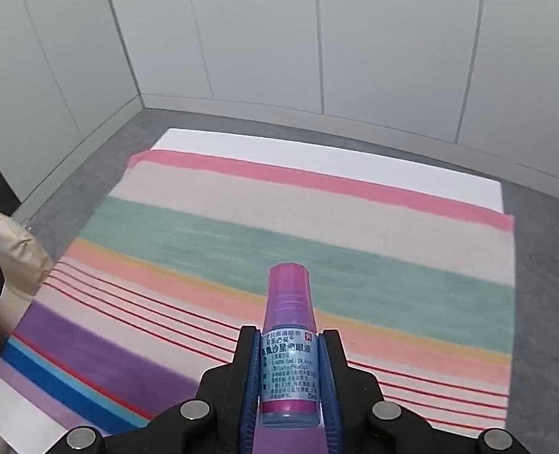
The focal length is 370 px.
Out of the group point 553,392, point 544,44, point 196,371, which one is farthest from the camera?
point 544,44

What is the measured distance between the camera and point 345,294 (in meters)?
0.37

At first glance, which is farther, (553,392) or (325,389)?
(553,392)

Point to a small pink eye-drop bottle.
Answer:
(288, 346)

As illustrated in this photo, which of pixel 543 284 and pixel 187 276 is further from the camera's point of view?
pixel 543 284

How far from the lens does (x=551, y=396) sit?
624mm

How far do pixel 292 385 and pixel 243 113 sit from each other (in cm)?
142.3

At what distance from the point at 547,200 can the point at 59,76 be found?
71.78 inches

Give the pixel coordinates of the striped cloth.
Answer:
[282, 257]

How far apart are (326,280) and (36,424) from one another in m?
0.36

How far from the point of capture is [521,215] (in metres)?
0.99

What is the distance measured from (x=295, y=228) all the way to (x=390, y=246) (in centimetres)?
11.4

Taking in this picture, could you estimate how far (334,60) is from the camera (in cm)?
108.5

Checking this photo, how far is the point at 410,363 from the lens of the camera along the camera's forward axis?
315 mm

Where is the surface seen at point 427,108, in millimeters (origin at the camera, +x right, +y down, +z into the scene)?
(464, -378, 1062)

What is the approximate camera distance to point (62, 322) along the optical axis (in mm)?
378

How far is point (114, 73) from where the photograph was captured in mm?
1409

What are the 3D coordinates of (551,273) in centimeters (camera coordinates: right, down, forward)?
(77.1, 12.4, 83.7)

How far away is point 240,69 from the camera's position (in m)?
1.27
